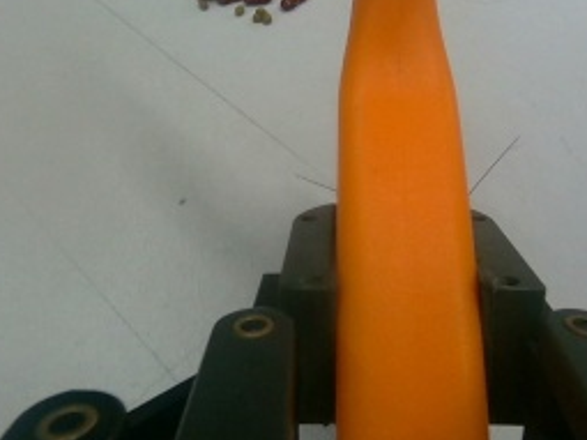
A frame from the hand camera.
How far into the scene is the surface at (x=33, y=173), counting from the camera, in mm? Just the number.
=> 217
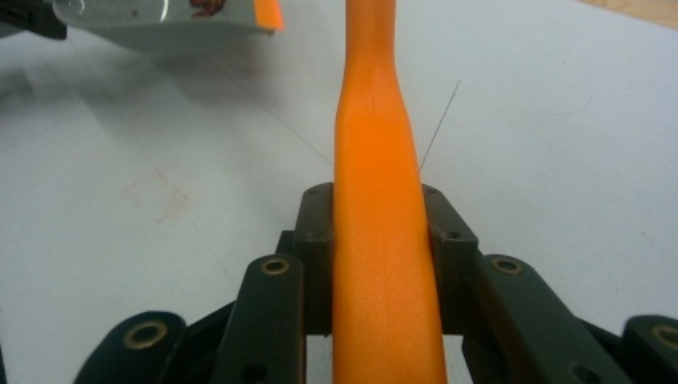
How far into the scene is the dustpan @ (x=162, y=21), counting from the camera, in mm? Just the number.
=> 223
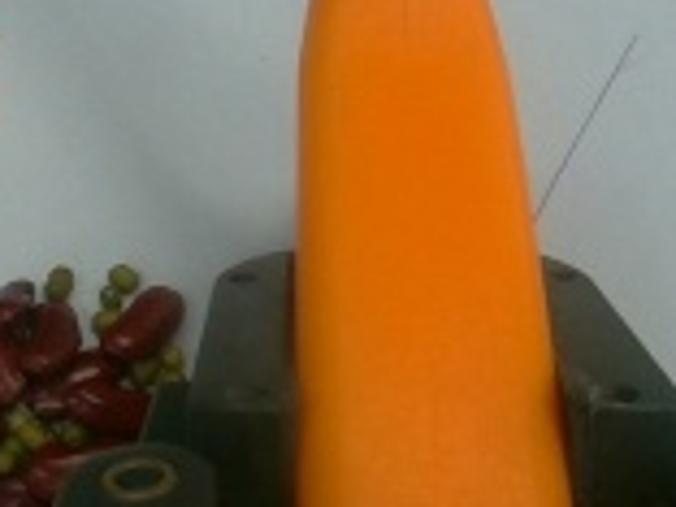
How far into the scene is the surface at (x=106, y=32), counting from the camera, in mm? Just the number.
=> 182
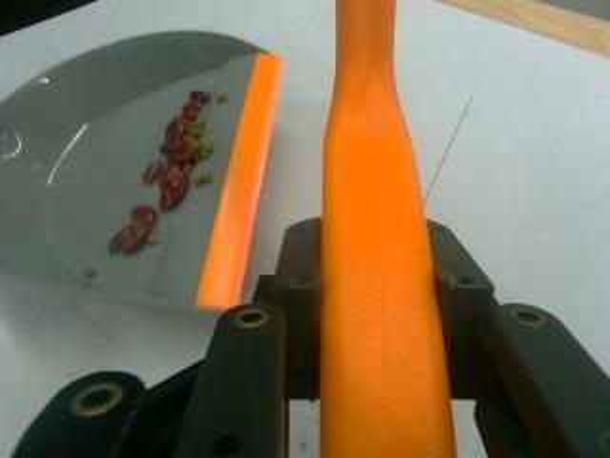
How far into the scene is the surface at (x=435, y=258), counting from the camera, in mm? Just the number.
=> 84
